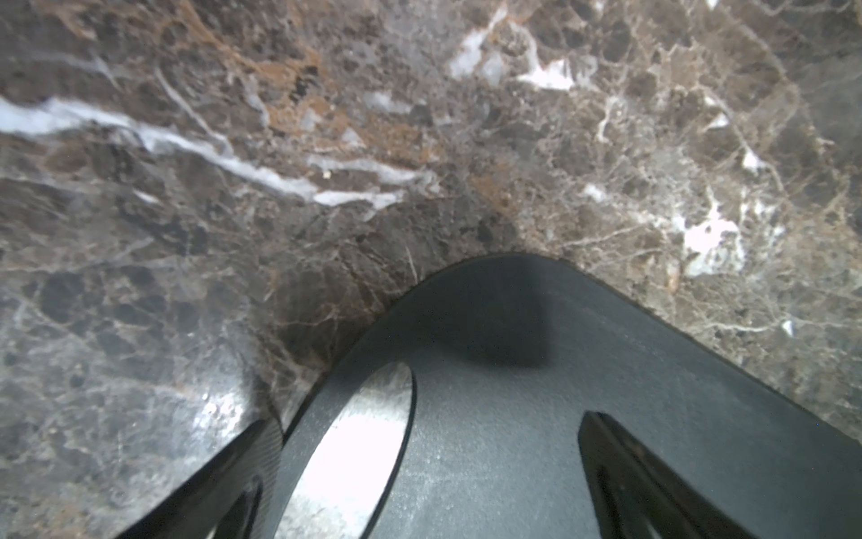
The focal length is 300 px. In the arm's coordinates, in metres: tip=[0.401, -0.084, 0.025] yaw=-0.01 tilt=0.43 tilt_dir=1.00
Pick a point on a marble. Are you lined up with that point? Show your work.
Marble: pixel (256, 160)
Going straight down, the gripper lands at: (422, 421)
Offset right in the picture ≈ -0.048 m
Offset up in the picture ≈ 0.080 m
Picture right, in the arm's axes = (cos(yaw), sin(yaw)) = (cos(-0.01), sin(-0.01)) = (1.000, -0.010)
Picture up, in the arm's axes = (-sin(yaw), cos(yaw)) = (0.010, 1.000)
Move = offset right × picture right + offset up × picture up = -0.048 × (1.000, -0.010) + 0.080 × (0.010, 1.000) = (-0.047, 0.080) m
Target = tip + move = (0.401, -0.084) + (-0.047, 0.080) = (0.354, -0.004) m
Length of the move = √((-0.047)² + 0.080²) = 0.093 m
Lined up (within 0.02 m)? 0.093 ≥ 0.02, so no
